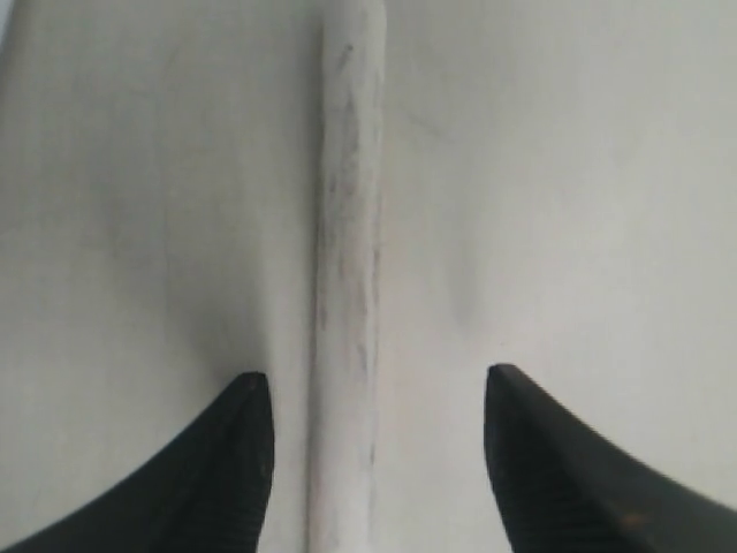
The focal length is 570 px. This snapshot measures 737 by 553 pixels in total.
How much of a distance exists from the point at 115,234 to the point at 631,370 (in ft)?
0.437

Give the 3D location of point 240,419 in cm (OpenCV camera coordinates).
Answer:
(-2.2, 2.8, 9.7)

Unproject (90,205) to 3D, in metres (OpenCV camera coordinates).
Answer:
(-0.057, -0.011, 0.119)

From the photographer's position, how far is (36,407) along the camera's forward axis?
0.114 meters

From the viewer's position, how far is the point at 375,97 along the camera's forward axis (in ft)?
0.443

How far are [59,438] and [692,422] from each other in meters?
0.159

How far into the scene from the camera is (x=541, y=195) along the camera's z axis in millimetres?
148

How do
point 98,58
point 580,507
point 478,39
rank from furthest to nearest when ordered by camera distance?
point 478,39 → point 98,58 → point 580,507

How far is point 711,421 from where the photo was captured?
6.35 inches

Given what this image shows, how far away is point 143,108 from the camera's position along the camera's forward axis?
4.82 inches

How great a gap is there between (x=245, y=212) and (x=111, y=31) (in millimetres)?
47

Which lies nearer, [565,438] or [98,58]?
[565,438]

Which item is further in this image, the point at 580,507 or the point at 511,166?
the point at 511,166

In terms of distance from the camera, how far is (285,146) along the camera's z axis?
5.12 inches

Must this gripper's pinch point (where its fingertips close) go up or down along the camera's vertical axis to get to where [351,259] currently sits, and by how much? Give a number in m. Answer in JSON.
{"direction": "up", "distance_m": 0.033}

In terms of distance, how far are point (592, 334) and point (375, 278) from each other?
0.203ft

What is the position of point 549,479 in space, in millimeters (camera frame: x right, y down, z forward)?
(26, 32, 83)

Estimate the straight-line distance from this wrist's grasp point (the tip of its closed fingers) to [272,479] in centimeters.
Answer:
2.9

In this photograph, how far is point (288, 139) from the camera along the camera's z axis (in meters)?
0.130

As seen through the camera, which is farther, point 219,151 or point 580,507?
point 219,151

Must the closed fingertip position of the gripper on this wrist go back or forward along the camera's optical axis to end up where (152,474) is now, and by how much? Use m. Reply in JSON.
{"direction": "back", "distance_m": 0.040}

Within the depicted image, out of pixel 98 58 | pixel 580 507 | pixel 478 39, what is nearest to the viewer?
pixel 580 507

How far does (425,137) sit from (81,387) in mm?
95

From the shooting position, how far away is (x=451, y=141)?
0.465 feet

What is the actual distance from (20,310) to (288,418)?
59 mm

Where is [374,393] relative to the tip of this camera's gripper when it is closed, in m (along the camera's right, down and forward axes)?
(0.000, -0.001, 0.014)

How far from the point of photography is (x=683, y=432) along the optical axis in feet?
0.519
